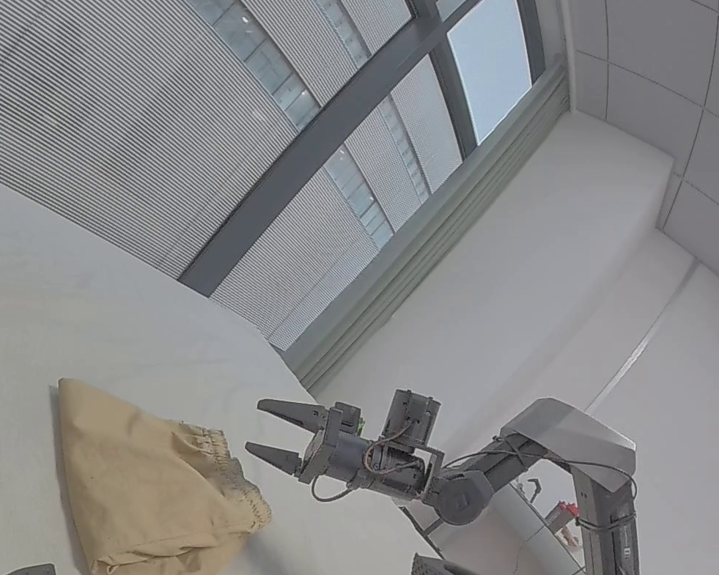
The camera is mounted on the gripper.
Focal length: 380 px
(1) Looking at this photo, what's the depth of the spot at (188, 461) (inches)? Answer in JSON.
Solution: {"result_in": 15.7}
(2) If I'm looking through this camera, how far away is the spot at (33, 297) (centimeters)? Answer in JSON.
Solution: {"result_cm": 45.0}
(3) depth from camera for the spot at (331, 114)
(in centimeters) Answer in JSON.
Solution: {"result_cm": 161.7}
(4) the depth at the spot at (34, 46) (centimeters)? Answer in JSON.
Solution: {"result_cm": 75.2}
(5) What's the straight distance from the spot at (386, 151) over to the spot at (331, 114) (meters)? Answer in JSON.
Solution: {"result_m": 0.392}
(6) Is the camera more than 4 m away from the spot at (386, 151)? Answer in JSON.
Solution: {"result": false}
